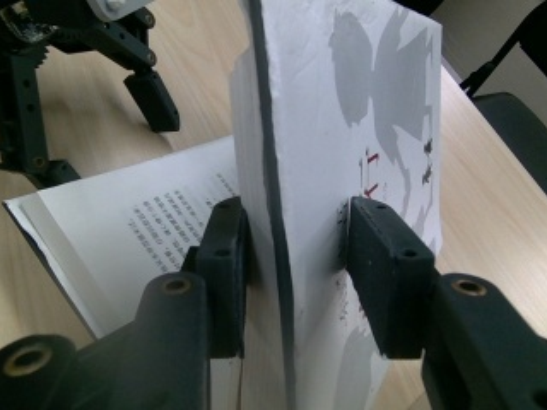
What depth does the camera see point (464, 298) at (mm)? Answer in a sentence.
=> From the look of it, point (464, 298) is 66 millimeters from the camera.
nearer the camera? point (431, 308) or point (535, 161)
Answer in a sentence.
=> Out of point (431, 308) and point (535, 161), closest to the camera is point (431, 308).
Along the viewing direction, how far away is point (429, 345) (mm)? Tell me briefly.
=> Point (429, 345) appears at a camera distance of 74 millimeters.
